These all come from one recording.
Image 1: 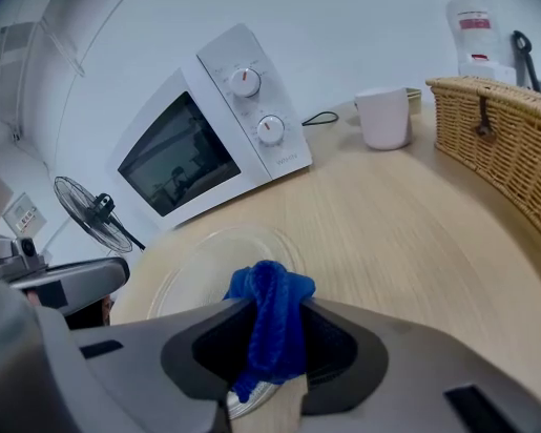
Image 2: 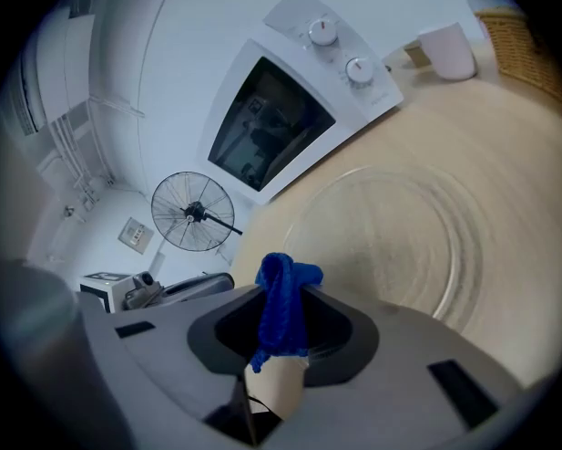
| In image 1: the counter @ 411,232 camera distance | 11.7 cm |
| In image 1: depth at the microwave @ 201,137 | 25.0 cm |
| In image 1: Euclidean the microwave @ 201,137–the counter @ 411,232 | 32.1 cm |
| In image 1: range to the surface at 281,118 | 21.6 cm |
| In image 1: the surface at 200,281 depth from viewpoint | 20.7 cm |
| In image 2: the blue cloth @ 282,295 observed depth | 9.0 cm |
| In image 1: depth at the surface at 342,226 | 16.2 cm |
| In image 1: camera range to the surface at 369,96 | 17.7 cm |
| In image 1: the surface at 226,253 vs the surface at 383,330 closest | the surface at 383,330 |
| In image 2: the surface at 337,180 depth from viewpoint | 21.2 cm |
